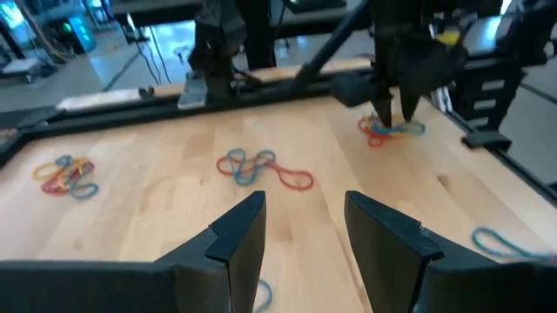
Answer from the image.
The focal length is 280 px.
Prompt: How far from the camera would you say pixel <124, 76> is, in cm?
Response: About 315.4 cm

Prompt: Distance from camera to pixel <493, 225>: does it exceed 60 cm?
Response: No

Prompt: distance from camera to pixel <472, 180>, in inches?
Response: About 13.2 in

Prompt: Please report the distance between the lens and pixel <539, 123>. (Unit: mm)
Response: About 1689 mm

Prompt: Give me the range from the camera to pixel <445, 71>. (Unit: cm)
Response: About 31.0 cm

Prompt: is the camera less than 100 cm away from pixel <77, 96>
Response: No

